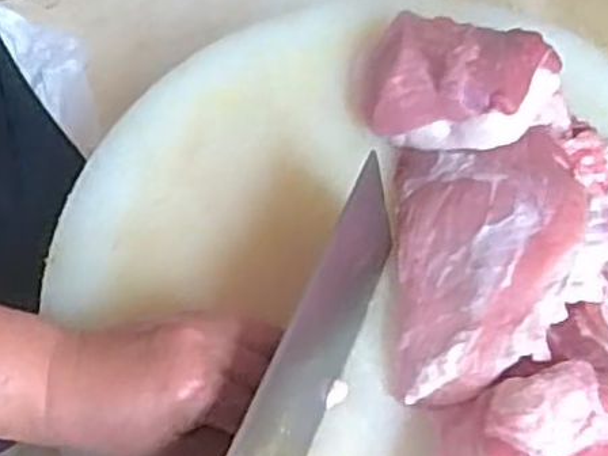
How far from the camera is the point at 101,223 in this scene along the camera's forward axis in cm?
51.8

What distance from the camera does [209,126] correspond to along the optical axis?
54.1 cm

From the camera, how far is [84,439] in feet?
1.33

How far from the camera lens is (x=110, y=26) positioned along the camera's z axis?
96.5 cm

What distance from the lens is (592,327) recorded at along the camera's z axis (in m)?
0.42

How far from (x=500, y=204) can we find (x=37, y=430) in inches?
9.93

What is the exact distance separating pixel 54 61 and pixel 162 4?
7.41 inches

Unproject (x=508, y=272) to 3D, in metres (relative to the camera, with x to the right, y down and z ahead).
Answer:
(0.101, 0.022, 0.436)

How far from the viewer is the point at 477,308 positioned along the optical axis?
1.424 ft

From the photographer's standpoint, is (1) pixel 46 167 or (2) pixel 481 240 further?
(1) pixel 46 167

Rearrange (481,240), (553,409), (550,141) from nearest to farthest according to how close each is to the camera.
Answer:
(553,409)
(481,240)
(550,141)

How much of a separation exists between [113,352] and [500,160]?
230 millimetres

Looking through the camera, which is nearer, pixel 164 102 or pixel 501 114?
pixel 501 114

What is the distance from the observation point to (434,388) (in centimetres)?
43.5

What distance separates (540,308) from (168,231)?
0.711 ft

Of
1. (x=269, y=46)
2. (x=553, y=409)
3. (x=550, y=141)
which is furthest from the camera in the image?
(x=269, y=46)

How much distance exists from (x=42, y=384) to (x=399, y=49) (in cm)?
27.0

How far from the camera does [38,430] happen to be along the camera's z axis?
40.6 centimetres

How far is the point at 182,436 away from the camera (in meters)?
0.42

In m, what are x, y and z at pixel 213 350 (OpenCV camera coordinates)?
(-0.042, 0.057, 0.413)

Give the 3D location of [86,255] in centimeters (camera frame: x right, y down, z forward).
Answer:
(-12.4, 1.6, 51.0)

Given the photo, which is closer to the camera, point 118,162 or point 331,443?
point 331,443

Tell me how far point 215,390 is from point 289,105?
20.5 centimetres
